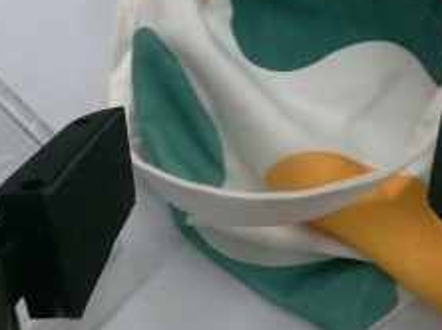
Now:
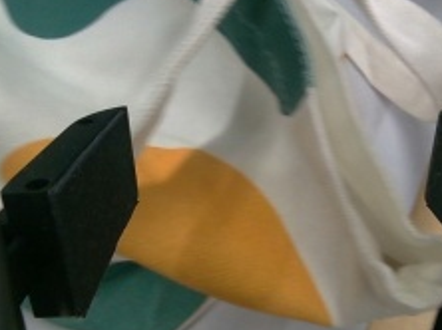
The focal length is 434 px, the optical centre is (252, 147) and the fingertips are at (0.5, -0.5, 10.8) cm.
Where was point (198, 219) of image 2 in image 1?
[423, 234]
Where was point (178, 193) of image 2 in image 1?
[406, 210]
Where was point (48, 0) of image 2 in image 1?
[274, 40]
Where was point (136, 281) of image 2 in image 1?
[347, 277]
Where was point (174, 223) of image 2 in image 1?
[405, 233]
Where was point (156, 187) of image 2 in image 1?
[388, 202]
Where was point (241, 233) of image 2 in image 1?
out of view
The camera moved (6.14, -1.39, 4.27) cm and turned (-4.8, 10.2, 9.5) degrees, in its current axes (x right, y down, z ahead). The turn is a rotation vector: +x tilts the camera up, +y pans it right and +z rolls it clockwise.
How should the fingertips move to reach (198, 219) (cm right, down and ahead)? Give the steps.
Match in image 1: (423, 234)
Lens distortion: small
Without the rotation = (423, 234) rotated by (4.8, -10.2, -9.5) degrees = (346, 172)
Parallax in x = 346 - 198 = 148 px
Pixels from centre = 346 - 252 = 94 px
Depth = (focal length * move right - pixels from centre * move ahead) / parallax = (434 * 6.14 - 94 * 4.27) / 148 = (2664.76 - 401.38) / 148 = 2263.38 / 148 = 15.3 cm
Right of the camera = (x - centre x) * depth / focal length = (198 - 252) * 15.3 / 434 = -1.9 cm
Down from the camera = (y - centre y) * depth / focal length = (219 - 147) * 15.3 / 434 = 2.5 cm
Offset = (right, down, depth) - fingertips = (-1.9, 2.5, 15.3) - (0.5, -0.5, 10.8) = (-2.4, 3.0, 4.5) cm
Between the fingers? no
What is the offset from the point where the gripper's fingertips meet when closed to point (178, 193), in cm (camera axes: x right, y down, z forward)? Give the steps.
Match in image 1: (406, 210)
Lens distortion: small
Without the rotation = (406, 210) rotated by (4.8, -10.2, -9.5) degrees = (328, 153)
Parallax in x = 328 - 178 = 150 px
Pixels from centre = 328 - 252 = 76 px
Depth = (focal length * move right - pixels from centre * move ahead) / parallax = (434 * 6.14 - 76 * 4.27) / 150 = (2664.76 - 324.52) / 150 = 2340.24 / 150 = 15.6 cm
Right of the camera = (x - centre x) * depth / focal length = (178 - 252) * 15.6 / 434 = -2.7 cm
Down from the camera = (y - centre y) * depth / focal length = (193 - 147) * 15.6 / 434 = 1.7 cm
Offset = (right, down, depth) - fingertips = (-2.7, 1.7, 15.6) - (0.5, -0.5, 10.8) = (-3.2, 2.2, 4.8) cm
Between the fingers? no
